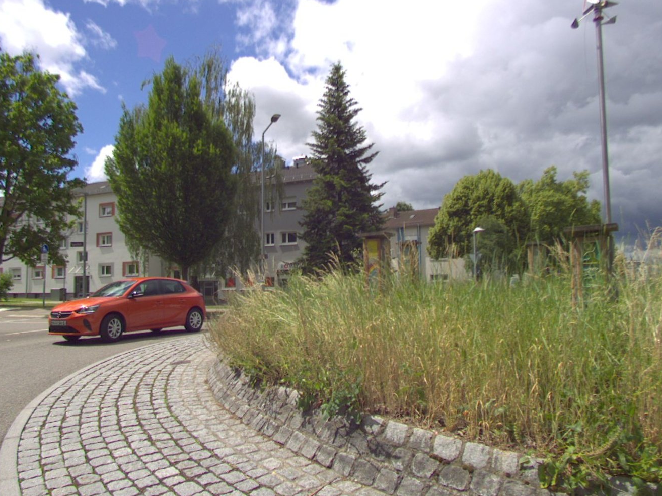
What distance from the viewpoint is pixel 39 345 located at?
10.5 metres

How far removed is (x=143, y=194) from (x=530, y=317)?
17656mm

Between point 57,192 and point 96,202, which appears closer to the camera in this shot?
point 57,192

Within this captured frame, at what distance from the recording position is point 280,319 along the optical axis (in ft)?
17.9

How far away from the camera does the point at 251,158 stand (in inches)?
1260

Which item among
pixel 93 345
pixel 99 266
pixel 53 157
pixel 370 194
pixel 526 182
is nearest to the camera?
pixel 93 345

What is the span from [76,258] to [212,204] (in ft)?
110

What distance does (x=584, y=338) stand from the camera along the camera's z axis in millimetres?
3641

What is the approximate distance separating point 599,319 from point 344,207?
28.7 metres

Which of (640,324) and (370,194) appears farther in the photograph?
(370,194)

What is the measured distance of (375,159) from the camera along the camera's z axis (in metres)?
33.7

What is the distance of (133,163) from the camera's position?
62.4 ft

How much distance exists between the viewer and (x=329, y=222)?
33792 mm

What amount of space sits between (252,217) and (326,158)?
23.4 feet

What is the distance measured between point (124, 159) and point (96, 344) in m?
9.95

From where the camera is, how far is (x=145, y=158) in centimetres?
1873

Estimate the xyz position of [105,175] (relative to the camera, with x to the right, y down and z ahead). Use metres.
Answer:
(-8.99, -2.84, 19.18)

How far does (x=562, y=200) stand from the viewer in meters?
65.5

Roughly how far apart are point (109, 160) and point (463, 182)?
140 ft

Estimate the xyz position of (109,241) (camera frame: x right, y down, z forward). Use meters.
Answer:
(-20.84, -0.59, 45.12)

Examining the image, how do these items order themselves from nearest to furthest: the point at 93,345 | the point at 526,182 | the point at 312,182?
the point at 93,345 < the point at 312,182 < the point at 526,182

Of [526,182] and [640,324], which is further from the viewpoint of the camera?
[526,182]

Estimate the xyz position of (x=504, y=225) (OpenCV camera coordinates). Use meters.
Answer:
(16.57, -2.10, 51.56)
